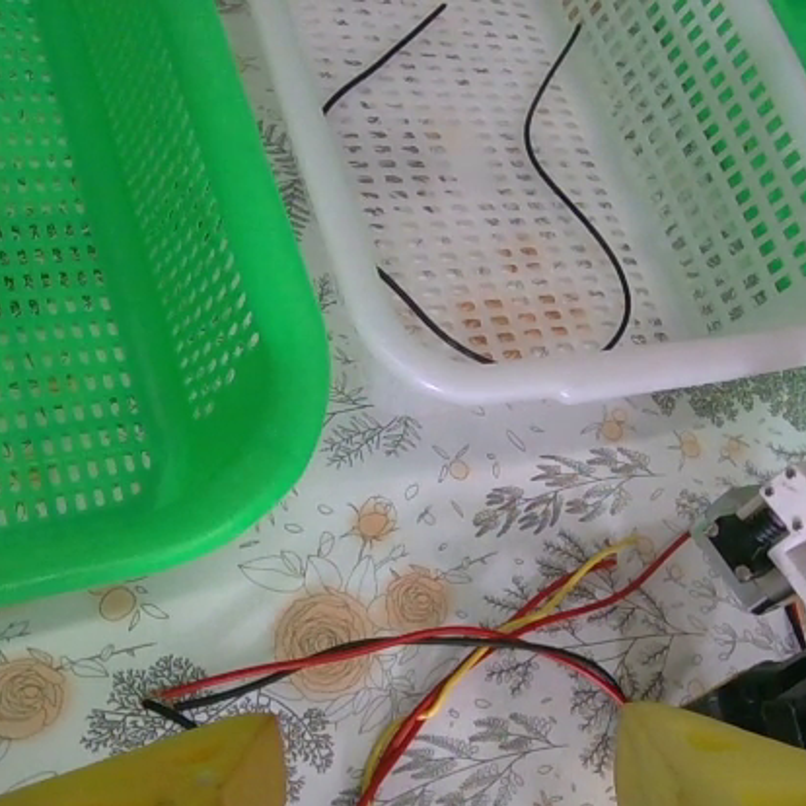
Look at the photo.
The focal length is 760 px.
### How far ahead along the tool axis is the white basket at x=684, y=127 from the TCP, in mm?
~382 mm

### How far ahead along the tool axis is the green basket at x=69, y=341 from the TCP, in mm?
~221 mm

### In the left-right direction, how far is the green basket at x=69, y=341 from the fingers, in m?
0.148 m left

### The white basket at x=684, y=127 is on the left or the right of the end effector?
Right

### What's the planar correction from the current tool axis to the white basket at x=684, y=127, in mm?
132 mm right; 60 mm up

